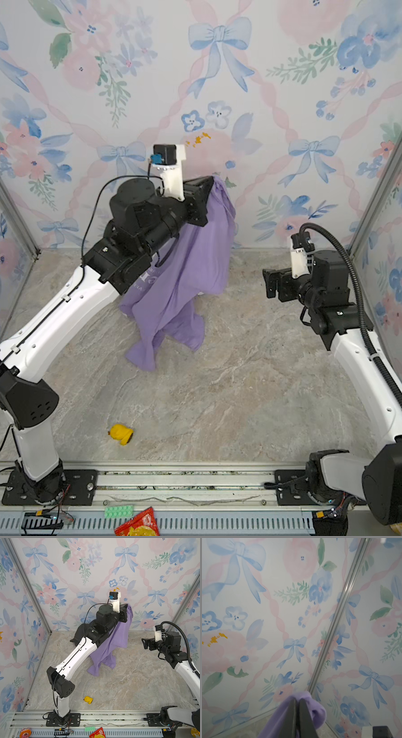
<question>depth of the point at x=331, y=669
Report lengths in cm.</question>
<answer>71.4</answer>
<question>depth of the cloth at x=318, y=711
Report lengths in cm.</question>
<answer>7.6</answer>
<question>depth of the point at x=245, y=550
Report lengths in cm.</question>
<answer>31.1</answer>
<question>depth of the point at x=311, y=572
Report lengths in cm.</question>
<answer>47.0</answer>
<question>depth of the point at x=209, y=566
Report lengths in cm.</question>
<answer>27.6</answer>
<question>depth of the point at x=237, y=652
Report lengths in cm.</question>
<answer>39.8</answer>
